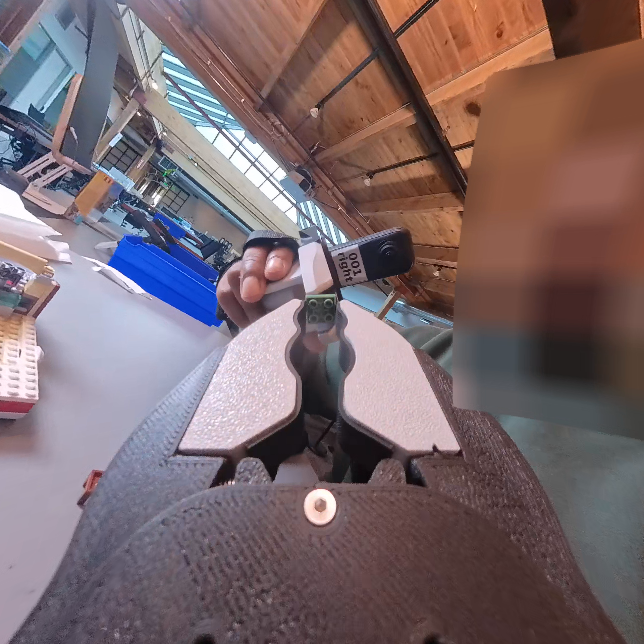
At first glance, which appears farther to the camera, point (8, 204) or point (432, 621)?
point (8, 204)

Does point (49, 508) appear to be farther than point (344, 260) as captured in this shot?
No

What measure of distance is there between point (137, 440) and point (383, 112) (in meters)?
4.181

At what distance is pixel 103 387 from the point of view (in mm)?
252

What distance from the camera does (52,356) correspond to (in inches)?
9.63

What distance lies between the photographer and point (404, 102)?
9.819 ft

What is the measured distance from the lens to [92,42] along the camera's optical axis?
74.0 centimetres

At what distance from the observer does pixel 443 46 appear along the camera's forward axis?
2296 millimetres

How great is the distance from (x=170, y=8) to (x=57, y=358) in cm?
550.5

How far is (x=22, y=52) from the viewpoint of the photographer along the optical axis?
12.321ft

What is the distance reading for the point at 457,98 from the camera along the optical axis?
7.679 ft

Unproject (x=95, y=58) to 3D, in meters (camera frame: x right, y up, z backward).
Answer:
(-0.661, 0.769, -0.789)

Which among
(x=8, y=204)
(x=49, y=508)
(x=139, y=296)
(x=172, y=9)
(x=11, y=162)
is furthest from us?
(x=172, y=9)

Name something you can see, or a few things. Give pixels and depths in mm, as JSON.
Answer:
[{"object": "tan studded build", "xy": [17, 366], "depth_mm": 184}]

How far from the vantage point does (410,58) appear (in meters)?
2.539

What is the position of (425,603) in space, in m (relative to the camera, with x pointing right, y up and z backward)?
(0.015, -0.041, -0.039)

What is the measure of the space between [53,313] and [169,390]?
0.153 m
